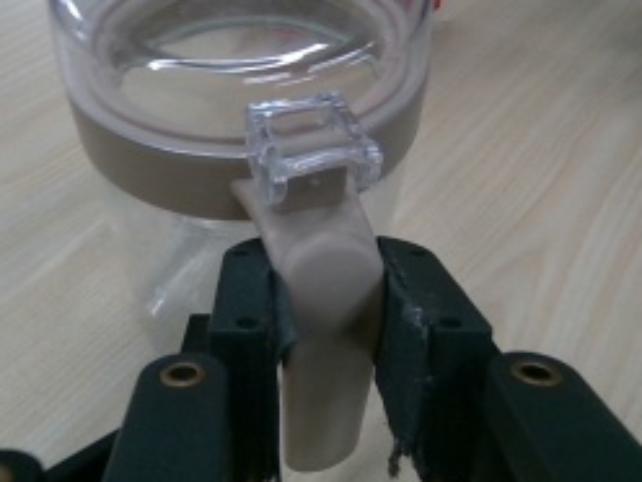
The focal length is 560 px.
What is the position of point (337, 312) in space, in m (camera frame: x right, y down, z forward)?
(0.002, 0.011, 0.084)

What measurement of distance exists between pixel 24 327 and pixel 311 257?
0.135m

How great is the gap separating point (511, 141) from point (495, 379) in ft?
0.648

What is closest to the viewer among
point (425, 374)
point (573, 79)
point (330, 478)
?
point (425, 374)

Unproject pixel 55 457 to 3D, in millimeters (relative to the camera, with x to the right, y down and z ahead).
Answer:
(-73, 59, 148)

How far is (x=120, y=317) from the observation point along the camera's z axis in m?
0.179

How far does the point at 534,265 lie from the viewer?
0.203m

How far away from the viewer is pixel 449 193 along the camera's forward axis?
224 millimetres

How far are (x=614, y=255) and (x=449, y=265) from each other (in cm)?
6.1

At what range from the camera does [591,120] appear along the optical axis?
26.1 centimetres

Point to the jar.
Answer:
[242,89]

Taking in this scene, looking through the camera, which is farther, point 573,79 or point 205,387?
point 573,79

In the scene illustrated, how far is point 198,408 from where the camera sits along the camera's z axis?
63 millimetres

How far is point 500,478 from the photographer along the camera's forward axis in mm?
70

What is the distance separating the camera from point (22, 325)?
0.571 ft

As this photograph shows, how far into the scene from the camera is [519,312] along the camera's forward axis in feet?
0.622
